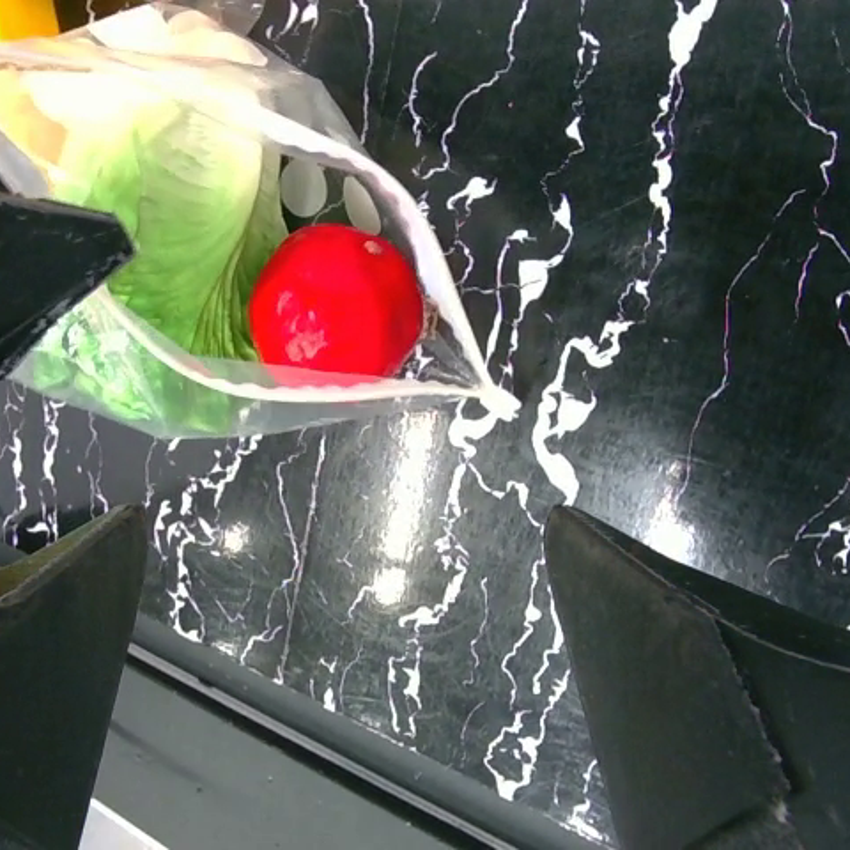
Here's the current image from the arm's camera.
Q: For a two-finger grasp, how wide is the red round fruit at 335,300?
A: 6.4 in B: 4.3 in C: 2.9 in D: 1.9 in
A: C: 2.9 in
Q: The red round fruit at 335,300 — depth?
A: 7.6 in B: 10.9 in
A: B: 10.9 in
